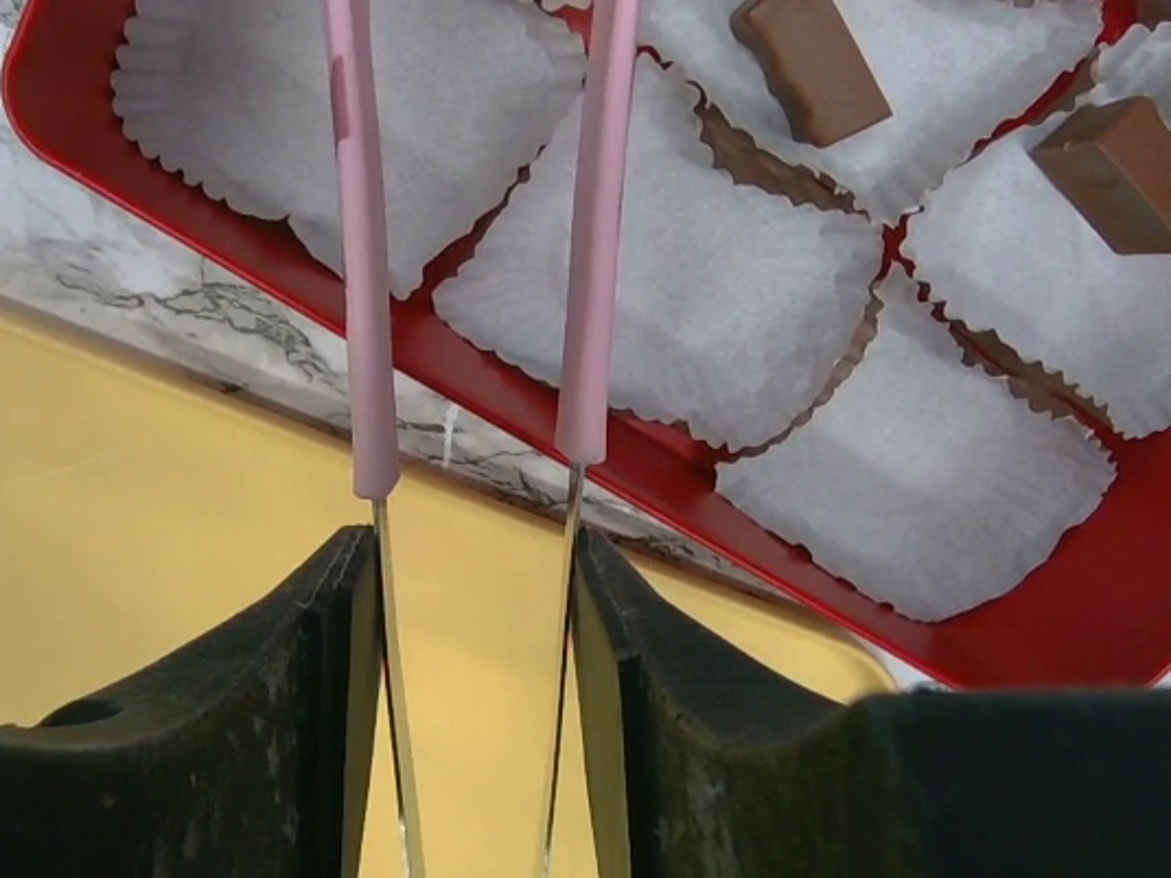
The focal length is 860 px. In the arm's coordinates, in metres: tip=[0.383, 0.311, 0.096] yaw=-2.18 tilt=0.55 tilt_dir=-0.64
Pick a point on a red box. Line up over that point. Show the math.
Red box: pixel (1110, 609)
Going straight down, the gripper lands at: (480, 416)
Gap right in the image ≈ 0.144 m
Gap up in the image ≈ -0.036 m
Image right, in the arm's axes = (cos(yaw), sin(yaw)) = (cos(-2.18), sin(-2.18)) = (-0.572, -0.820)
Image up, in the arm's axes = (-sin(yaw), cos(yaw)) = (0.820, -0.572)
Move = gap right · image right + gap up · image up = 0.144 · (-0.572, -0.820) + (-0.036) · (0.820, -0.572) = (-0.112, -0.097) m
Goal = tip + move = (0.383, 0.311) + (-0.112, -0.097) = (0.271, 0.214) m
Distance to move = √((-0.112)² + (-0.097)²) = 0.148 m
Lined up already (within 0.02 m)? 0.148 ≥ 0.02, so no
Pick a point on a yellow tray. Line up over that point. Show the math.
Yellow tray: pixel (114, 504)
Going straight down, the gripper lands at: (480, 416)
Gap right in the image ≈ -0.097 m
Gap up in the image ≈ -0.021 m
Image right, in the arm's axes = (cos(yaw), sin(yaw)) = (cos(-2.18), sin(-2.18)) = (-0.572, -0.820)
Image up, in the arm's axes = (-sin(yaw), cos(yaw)) = (0.820, -0.572)
Move = gap right · image right + gap up · image up = -0.097 · (-0.572, -0.820) + (-0.021) · (0.820, -0.572) = (0.038, 0.092) m
Goal = tip + move = (0.383, 0.311) + (0.038, 0.092) = (0.421, 0.403) m
Distance to move = √(0.038² + 0.092²) = 0.100 m
Lined up already (within 0.02 m)? 0.100 ≥ 0.02, so no
